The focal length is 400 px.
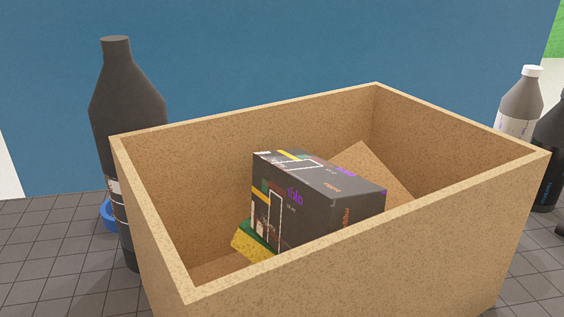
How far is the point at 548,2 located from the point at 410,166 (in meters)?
0.847

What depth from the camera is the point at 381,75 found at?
106.7 centimetres

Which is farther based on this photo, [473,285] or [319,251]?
[473,285]

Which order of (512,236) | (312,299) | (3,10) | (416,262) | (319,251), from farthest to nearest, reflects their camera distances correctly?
1. (3,10)
2. (512,236)
3. (416,262)
4. (312,299)
5. (319,251)

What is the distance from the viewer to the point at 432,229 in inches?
13.52

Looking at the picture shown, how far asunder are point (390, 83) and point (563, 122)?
51.7 cm

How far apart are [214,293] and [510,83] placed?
3.941ft

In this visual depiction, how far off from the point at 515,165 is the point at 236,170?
12.44 inches

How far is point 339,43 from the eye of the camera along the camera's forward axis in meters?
1.001

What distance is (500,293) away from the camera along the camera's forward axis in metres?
0.523

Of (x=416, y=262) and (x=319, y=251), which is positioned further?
(x=416, y=262)

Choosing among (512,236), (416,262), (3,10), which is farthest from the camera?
(3,10)

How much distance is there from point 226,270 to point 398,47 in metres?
0.763

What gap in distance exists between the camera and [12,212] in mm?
673

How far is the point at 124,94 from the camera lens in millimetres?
438

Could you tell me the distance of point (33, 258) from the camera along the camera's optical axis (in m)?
0.576

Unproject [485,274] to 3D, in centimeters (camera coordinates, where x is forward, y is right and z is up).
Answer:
(44.7, 22.8, -13.1)

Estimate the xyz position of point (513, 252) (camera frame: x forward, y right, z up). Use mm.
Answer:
(462, 269, -109)

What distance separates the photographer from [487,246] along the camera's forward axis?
417mm

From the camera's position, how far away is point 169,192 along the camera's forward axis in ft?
1.594

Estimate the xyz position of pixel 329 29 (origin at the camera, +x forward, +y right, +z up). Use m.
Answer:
(0.979, 0.117, 0.318)

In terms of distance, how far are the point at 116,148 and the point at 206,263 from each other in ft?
0.767

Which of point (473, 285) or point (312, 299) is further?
point (473, 285)
